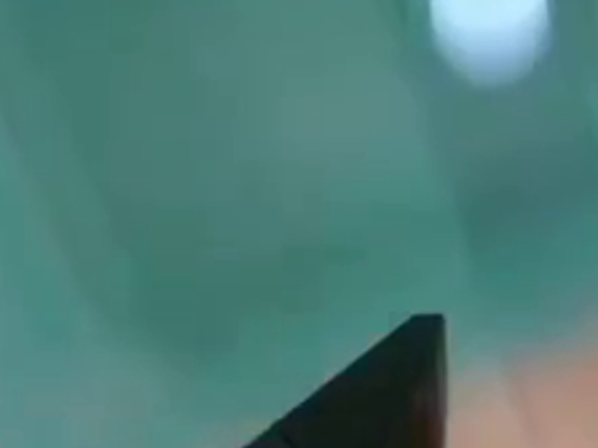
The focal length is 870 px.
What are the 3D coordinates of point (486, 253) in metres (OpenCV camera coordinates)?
(0.056, 0.009, 0.257)

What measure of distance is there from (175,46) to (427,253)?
0.295 ft

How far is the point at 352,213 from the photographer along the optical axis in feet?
0.829

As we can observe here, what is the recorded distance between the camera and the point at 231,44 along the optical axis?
9.42 inches

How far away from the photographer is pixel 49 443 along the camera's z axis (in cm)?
27.0

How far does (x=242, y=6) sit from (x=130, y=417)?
12.2 centimetres

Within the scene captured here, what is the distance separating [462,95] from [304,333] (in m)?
0.084

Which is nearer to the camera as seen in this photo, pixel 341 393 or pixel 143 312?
pixel 341 393

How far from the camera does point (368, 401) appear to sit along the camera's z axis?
83 mm

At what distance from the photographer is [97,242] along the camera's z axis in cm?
25.4

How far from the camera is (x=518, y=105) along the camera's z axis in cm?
24.4

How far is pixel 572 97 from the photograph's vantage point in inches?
9.61

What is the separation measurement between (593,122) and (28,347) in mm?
172

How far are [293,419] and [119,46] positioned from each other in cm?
17.8

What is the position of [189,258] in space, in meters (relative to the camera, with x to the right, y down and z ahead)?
(-0.029, 0.010, 0.255)

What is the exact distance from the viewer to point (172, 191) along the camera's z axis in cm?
25.0

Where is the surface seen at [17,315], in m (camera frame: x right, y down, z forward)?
(-0.074, 0.025, 0.259)

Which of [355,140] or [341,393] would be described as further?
[355,140]

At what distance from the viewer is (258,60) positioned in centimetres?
24.0

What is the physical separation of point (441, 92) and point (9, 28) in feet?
0.365

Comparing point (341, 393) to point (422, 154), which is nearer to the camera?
point (341, 393)
